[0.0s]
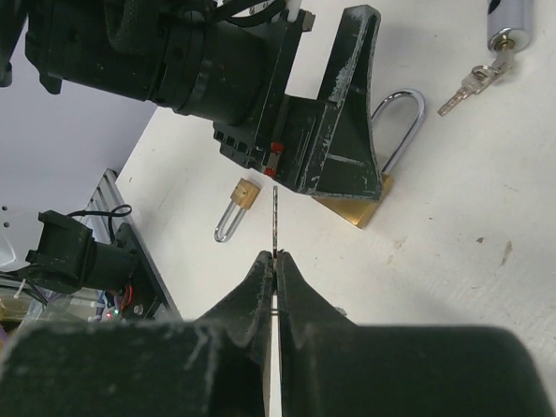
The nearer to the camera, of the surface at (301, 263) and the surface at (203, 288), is the surface at (301, 263).
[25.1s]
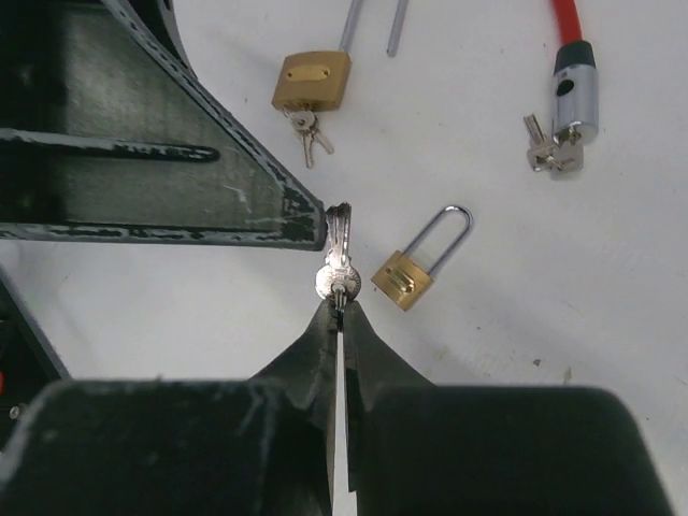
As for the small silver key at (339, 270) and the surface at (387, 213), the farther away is the surface at (387, 213).
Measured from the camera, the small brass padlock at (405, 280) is 25.4 cm away.
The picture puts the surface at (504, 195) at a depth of 25.9 cm.
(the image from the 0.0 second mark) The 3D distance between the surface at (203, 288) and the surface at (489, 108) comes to 30.9 cm.
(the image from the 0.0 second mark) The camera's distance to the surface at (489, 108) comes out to 24.6 cm.
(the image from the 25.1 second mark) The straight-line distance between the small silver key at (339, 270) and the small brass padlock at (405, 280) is 11.6 cm.
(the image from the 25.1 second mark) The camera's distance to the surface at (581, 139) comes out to 24.5 cm.
